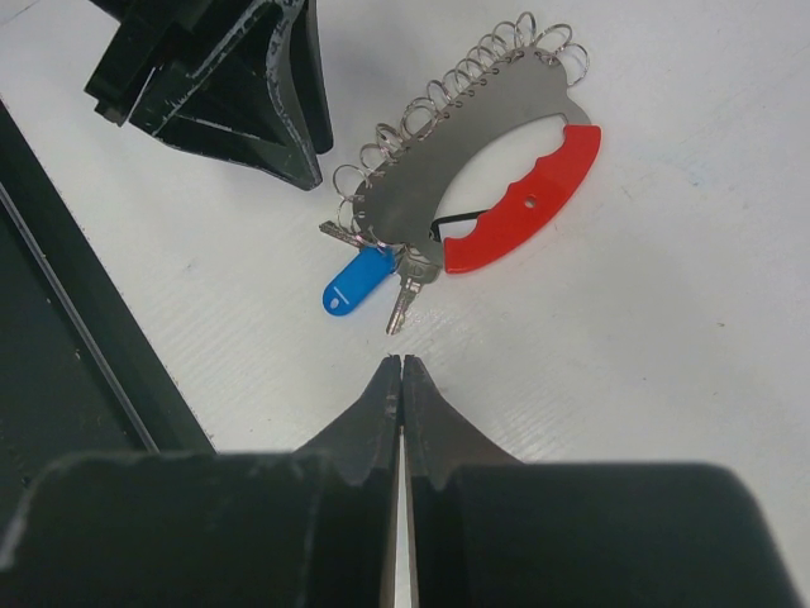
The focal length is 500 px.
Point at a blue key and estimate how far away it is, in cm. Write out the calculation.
Pixel: (372, 266)
Edge pixels: (327, 311), (389, 249)
Span in pixels = sqrt((389 - 327)^2 + (311 - 249)^2) = 88 px
True span: about 4.8 cm
Depth = focal length * true span / span in pixels = 500 * 4.8 / 88 = 27.3 cm
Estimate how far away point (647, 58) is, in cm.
28.1
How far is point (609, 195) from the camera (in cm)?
27.1
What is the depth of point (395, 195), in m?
0.280
